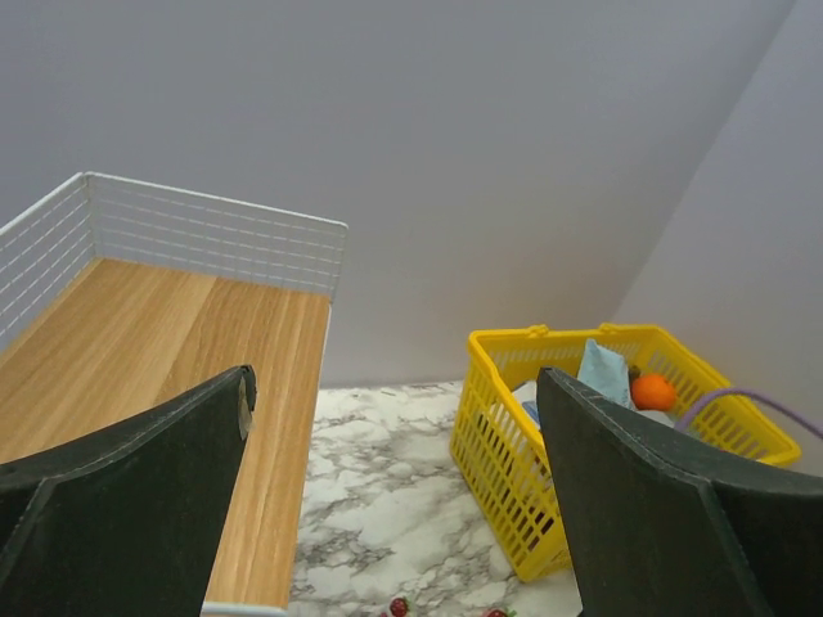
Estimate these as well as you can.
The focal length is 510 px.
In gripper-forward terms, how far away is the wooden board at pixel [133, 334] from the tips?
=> ~12.5 cm
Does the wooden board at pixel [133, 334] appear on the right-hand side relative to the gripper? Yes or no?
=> No
